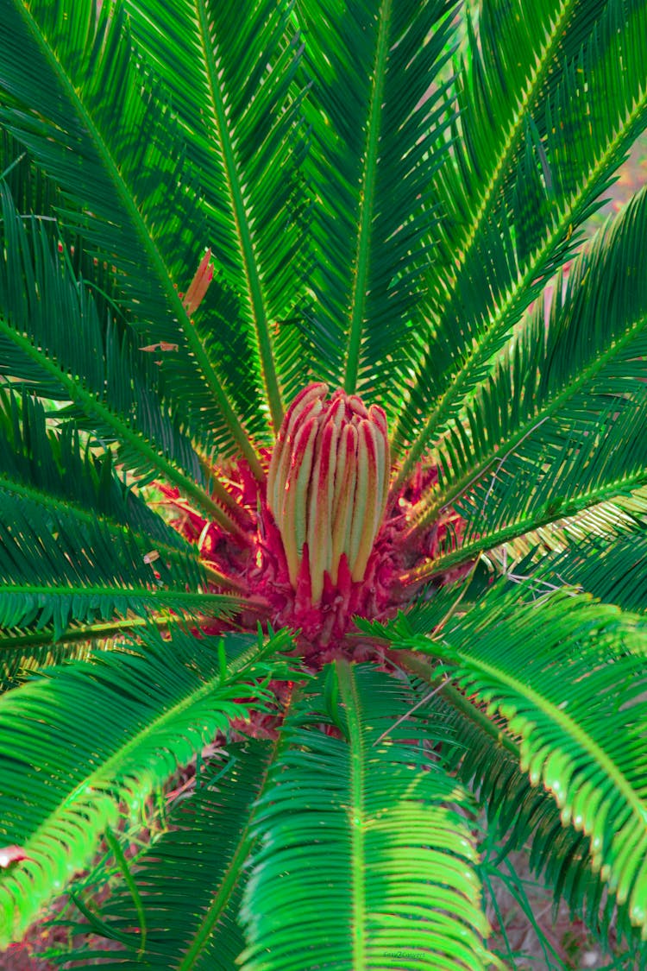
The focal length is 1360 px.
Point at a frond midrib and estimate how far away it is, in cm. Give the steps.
Pixel: (147, 731)
Opposite edges: (30, 836), (266, 646)
Size in the image = √((266 − 30)² + (836 − 646)²) = 303 px
Physical size ≈ 36.0 cm
Distance from the camera = focal length × physical size / size in the image = 1360 × 36.0 / 303 = 161.6 cm
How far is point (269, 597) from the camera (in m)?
2.243
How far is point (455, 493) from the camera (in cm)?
228.7
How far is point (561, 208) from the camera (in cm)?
212.7
